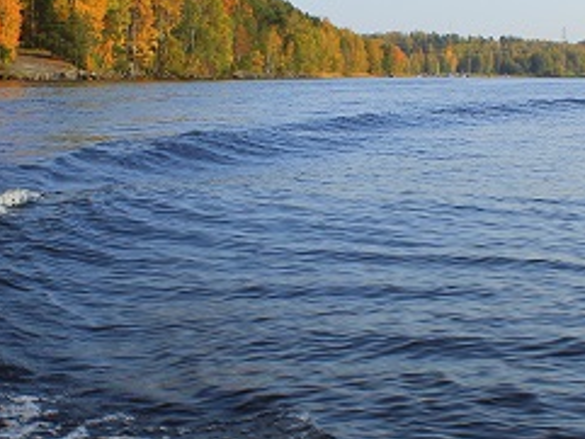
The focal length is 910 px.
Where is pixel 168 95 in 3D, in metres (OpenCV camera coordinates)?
(-8.78, -8.78, 63.71)

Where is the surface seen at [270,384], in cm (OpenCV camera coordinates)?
(-20, 142, 807)

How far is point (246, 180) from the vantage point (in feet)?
72.7

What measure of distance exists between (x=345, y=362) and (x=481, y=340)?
1.55 m

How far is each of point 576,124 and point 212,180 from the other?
1043 inches

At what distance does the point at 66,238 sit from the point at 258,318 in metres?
5.51

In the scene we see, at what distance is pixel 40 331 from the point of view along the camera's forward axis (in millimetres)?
9741

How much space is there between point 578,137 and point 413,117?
11.3 meters

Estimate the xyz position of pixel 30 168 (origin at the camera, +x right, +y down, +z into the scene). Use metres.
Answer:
(-6.22, -1.22, 21.34)

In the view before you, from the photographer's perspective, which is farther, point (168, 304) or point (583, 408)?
point (168, 304)

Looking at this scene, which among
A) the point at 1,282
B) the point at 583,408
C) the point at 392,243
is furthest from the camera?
the point at 392,243

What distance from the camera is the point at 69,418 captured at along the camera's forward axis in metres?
7.27

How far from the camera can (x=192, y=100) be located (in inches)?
2283

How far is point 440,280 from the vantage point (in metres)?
12.0

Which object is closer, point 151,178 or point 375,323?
point 375,323

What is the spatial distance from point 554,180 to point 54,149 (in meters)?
13.4

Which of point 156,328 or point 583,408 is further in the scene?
point 156,328

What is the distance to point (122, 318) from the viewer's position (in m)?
10.2

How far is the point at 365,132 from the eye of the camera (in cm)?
3706

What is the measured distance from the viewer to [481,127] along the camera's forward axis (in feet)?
136

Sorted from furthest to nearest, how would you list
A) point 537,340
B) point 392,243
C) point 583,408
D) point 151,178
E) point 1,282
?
point 151,178
point 392,243
point 1,282
point 537,340
point 583,408

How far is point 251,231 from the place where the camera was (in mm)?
15561

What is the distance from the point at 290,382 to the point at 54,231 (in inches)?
314
